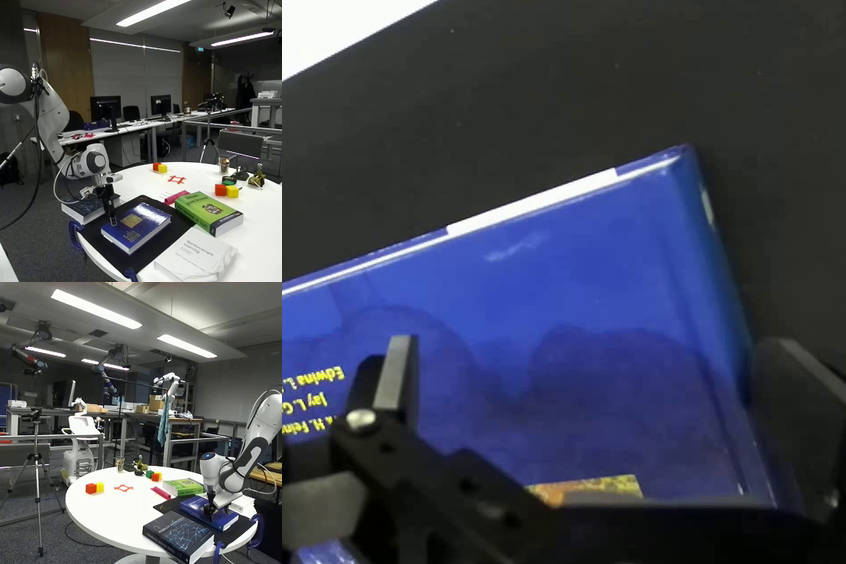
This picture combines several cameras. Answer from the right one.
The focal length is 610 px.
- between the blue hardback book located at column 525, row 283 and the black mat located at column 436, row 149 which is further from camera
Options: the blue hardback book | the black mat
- the black mat
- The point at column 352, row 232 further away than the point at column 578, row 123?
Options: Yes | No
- Yes
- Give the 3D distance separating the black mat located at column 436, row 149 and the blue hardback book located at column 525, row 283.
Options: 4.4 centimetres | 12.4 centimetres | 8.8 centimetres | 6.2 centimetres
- 6.2 centimetres
